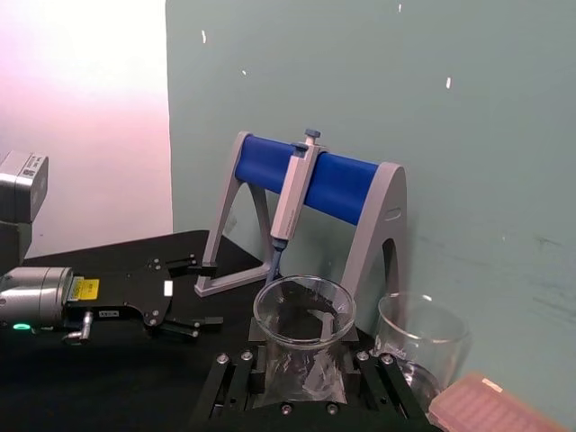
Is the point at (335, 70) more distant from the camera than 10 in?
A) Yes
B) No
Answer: A
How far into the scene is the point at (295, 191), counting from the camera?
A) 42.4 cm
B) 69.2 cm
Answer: A
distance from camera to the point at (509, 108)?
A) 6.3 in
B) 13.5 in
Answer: B
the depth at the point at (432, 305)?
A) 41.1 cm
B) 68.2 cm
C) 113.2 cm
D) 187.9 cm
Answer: A
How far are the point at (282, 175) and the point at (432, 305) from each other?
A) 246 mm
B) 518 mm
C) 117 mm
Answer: A
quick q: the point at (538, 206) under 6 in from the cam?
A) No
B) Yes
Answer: A
